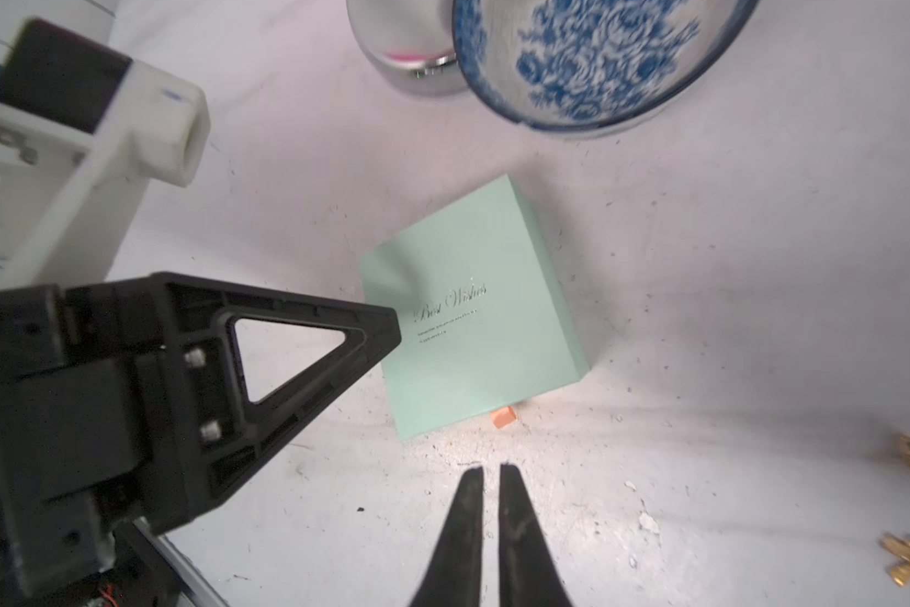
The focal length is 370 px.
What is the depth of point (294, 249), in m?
0.286
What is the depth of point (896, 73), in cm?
15.6
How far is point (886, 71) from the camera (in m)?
0.158
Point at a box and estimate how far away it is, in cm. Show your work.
Position in the image: (463, 274)
Opposite edges: (428, 217), (496, 409)
Span in pixels = √((496 − 428)² + (409 − 217)²) = 204 px
Physical span ≈ 9.0 cm
Depth = focal length × physical span / span in pixels = 370 × 9.0 / 204 = 16.3 cm
